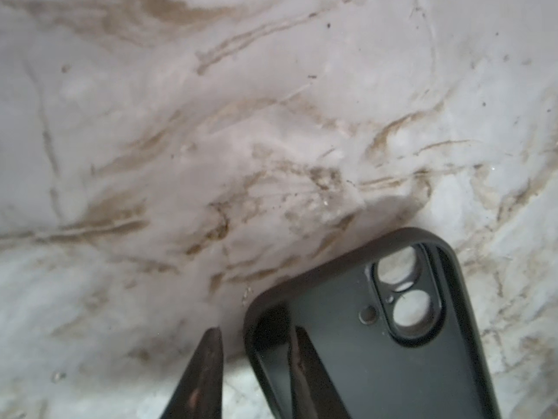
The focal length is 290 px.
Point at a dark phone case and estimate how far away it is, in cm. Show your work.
Pixel: (420, 382)
Opposite edges: (258, 379), (474, 321)
Size in the image = √((474 − 258)² + (379 − 321)²) = 224 px
Actual size ≈ 8.2 cm
Distance = focal length × actual size / size in the image = 290 × 8.2 / 224 = 10.6 cm
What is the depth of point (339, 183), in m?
0.10
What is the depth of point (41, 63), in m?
0.08
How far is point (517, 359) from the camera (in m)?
0.12
